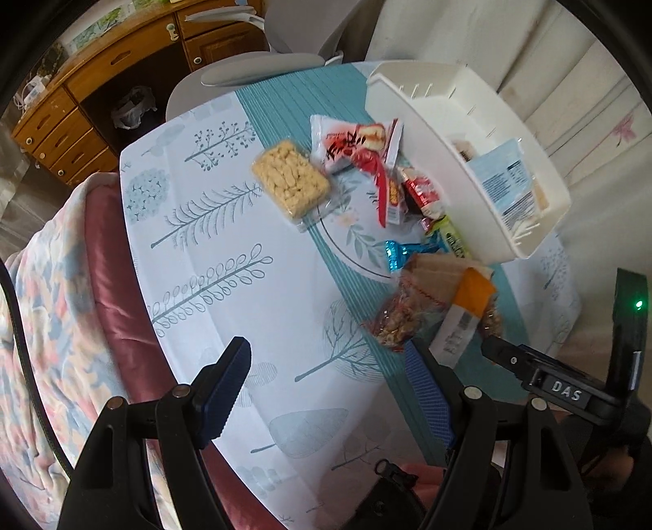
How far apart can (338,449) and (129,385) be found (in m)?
0.403

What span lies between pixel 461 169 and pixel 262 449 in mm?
386

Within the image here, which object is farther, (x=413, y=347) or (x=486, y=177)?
(x=486, y=177)

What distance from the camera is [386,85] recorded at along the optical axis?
250mm

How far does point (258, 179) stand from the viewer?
0.292 m

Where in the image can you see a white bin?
(412, 123)

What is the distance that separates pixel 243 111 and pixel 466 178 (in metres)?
0.332

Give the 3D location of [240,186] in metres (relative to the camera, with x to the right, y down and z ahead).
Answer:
(-0.105, -0.114, 0.288)

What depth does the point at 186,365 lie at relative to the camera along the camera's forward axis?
240 mm

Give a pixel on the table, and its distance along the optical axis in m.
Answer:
(227, 260), 0.268 m

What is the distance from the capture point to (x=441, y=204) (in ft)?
0.925

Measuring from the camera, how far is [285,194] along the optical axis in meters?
0.260

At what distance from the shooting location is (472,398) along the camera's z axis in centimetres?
6.9

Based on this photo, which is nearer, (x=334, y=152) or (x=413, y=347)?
(x=413, y=347)

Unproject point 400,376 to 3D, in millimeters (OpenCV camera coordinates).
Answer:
(86, 114, 262)

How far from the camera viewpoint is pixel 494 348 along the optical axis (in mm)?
165

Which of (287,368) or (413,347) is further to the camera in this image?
(287,368)

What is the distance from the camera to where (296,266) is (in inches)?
10.84

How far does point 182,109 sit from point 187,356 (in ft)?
2.364
